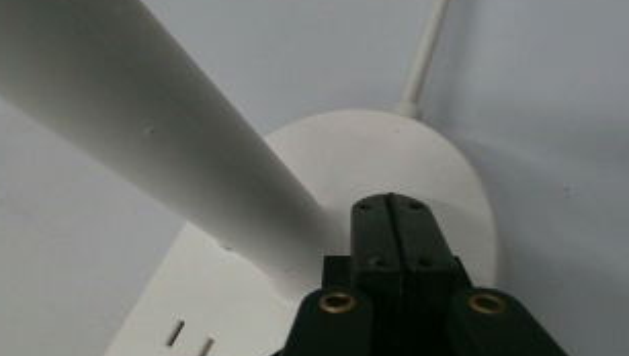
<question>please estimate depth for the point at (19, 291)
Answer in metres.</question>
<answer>0.210m.</answer>
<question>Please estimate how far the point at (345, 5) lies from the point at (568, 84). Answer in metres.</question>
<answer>0.110m.</answer>
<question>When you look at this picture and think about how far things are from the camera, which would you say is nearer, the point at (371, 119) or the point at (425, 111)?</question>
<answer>The point at (371, 119).</answer>
